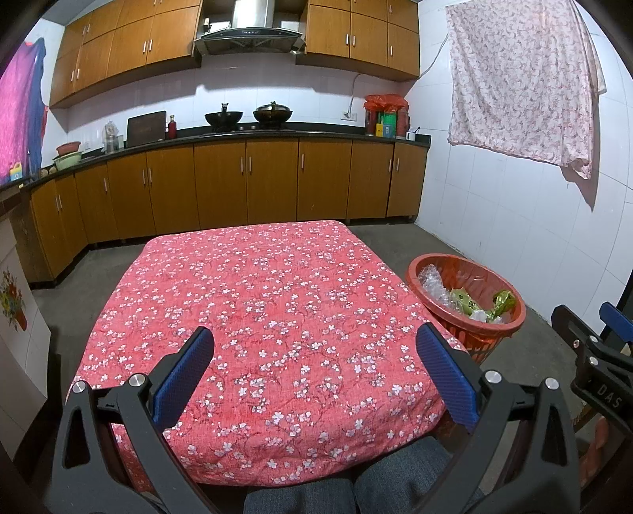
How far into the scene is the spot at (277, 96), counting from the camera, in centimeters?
185.2 centimeters.

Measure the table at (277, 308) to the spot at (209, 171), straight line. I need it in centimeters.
153.3 centimeters.

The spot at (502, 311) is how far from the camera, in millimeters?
394 millimeters.

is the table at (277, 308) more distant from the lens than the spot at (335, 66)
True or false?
False.

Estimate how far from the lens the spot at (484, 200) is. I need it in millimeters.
1381 millimeters.

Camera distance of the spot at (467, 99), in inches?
50.6 inches.

